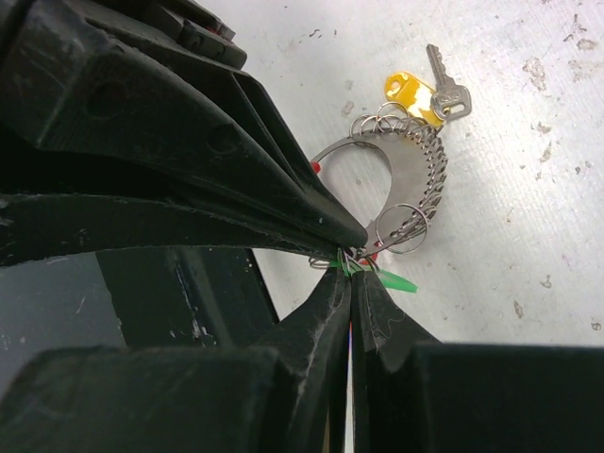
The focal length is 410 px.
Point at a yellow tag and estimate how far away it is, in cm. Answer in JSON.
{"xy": [407, 90], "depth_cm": 27.3}
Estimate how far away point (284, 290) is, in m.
0.30
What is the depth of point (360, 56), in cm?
28.4
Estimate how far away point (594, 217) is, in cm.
24.4
